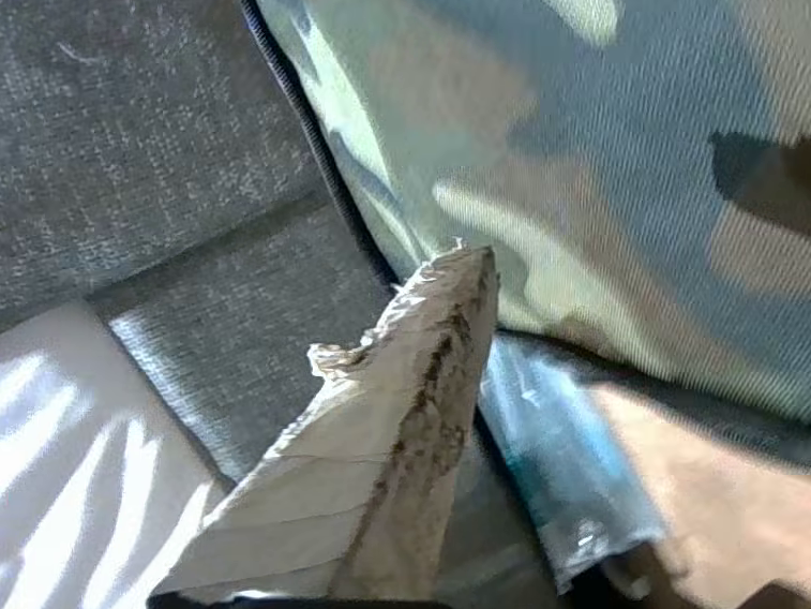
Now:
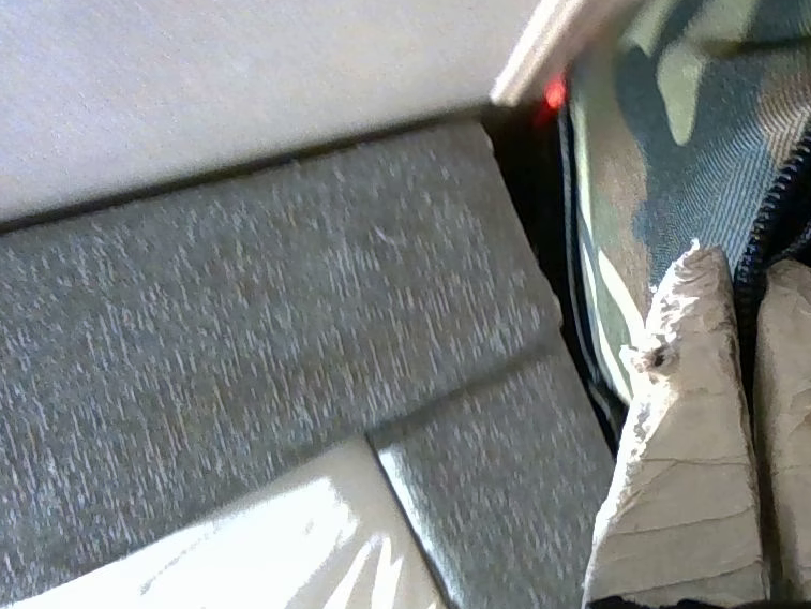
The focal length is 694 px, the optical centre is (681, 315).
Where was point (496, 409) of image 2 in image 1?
[259, 265]
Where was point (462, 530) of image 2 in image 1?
[229, 400]
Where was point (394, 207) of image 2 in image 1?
[83, 16]
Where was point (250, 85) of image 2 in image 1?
out of view
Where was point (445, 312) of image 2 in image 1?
[174, 151]
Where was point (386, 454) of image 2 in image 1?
[118, 320]
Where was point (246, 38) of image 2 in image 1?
out of view
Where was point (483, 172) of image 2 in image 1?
out of view
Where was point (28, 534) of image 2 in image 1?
out of view
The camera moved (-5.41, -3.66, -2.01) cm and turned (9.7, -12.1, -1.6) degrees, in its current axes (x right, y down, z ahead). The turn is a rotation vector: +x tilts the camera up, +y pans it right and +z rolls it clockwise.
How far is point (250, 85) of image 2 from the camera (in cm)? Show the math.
Match in image 1: out of view, so can't triangulate
Depth ≈ 47.3 cm
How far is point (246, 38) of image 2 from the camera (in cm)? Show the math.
Match in image 1: out of view, so can't triangulate
Depth ≈ 41.2 cm
